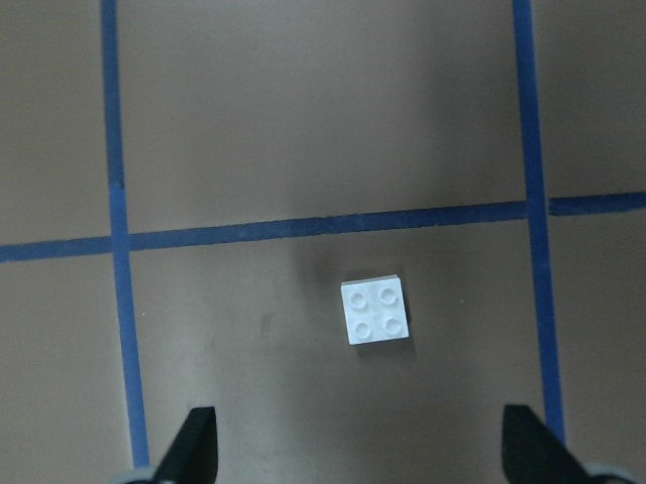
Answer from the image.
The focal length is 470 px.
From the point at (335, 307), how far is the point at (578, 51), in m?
About 0.200 metres.
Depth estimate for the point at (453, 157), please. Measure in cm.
26.7 centimetres, roughly.
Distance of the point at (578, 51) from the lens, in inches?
Close to 10.3 inches.
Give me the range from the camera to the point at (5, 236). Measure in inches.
Estimated at 11.1 inches.
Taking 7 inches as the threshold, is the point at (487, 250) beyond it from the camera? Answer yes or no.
Yes
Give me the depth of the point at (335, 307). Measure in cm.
It's about 27.4 centimetres away.
